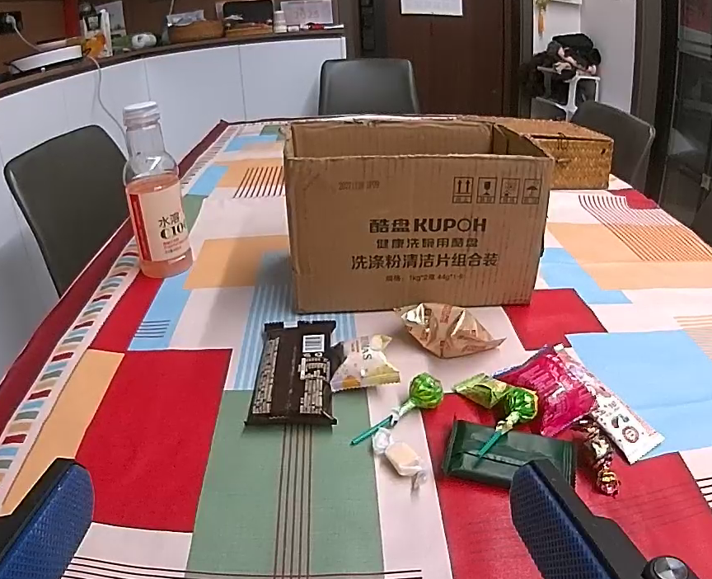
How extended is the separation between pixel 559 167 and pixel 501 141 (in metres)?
0.336

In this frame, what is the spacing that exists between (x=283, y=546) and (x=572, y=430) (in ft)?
0.723

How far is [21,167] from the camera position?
800 millimetres

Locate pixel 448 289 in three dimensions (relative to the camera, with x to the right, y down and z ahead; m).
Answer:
(0.087, 0.000, 0.471)

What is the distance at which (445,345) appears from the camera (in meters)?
0.407

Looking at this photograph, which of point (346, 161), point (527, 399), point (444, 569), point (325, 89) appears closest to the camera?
point (444, 569)

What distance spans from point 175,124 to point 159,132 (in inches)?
72.85

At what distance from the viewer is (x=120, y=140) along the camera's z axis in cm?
175.7

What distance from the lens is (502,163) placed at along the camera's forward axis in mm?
408

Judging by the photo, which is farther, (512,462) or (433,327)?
(433,327)

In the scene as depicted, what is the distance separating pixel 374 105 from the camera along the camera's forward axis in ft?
6.233

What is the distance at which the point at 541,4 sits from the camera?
2.231 meters

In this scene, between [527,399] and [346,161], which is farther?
[346,161]

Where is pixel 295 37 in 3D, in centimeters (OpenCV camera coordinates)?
(-24.0, -110.5, 201.7)

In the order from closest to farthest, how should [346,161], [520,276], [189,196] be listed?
[346,161], [520,276], [189,196]

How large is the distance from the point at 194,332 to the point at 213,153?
2.333 feet

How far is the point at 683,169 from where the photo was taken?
1794mm

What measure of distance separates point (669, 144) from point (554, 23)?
0.918 meters

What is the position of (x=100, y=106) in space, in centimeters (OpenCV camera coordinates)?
(-89.4, -67.1, 156.6)

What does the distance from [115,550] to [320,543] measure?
12.4 cm

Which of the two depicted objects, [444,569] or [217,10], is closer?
[444,569]

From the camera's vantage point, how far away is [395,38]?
2465mm

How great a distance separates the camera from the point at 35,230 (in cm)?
80.3
